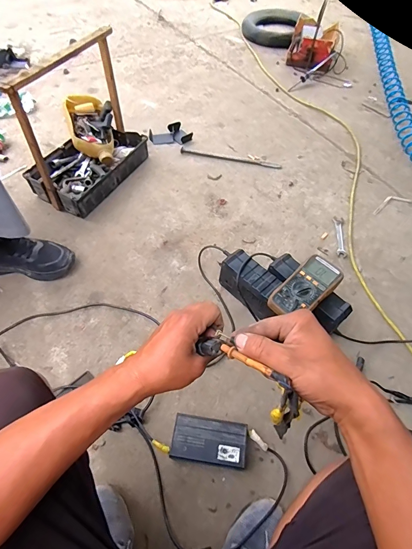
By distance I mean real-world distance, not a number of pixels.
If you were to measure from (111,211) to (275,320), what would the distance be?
0.74 m

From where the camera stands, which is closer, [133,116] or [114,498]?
[114,498]

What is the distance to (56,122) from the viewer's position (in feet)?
3.69

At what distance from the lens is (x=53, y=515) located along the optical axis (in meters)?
0.34

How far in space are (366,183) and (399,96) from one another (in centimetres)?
45.1

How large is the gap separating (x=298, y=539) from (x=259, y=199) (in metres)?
0.82

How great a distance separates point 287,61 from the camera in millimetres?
1329

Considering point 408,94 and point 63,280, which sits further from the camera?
point 408,94

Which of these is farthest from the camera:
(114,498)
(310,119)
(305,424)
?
(310,119)

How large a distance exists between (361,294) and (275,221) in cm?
30.8

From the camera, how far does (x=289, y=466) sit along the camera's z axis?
623 millimetres

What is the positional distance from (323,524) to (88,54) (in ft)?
5.46

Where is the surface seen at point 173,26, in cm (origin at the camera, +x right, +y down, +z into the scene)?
(-15.1, -115.9, 151.4)

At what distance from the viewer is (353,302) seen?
2.661 ft

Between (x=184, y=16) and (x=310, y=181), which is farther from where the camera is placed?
(x=184, y=16)

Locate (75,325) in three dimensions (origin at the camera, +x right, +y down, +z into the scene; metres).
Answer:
(-0.309, 0.120, 0.767)

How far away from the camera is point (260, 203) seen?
3.204 feet

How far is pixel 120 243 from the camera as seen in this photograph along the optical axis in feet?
2.91

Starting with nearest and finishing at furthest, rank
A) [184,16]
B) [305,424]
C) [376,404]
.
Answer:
[376,404], [305,424], [184,16]

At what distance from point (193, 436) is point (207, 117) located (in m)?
1.04

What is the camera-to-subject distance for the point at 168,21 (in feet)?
5.01

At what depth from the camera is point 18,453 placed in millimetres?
288

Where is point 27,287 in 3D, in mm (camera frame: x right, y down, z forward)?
(-442, 32, 803)
